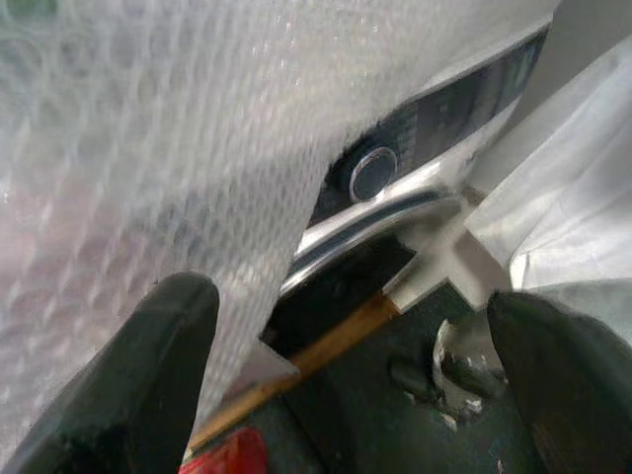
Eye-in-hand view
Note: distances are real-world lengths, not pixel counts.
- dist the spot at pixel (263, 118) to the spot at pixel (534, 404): 5 inches
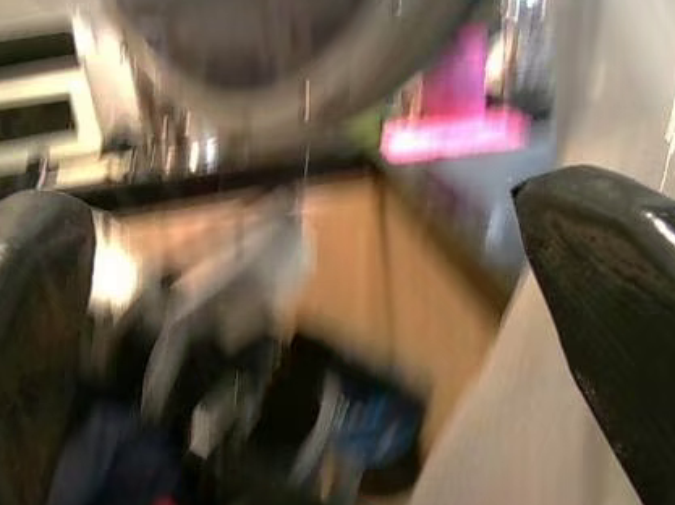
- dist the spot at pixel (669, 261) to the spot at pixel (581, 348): 1 inch
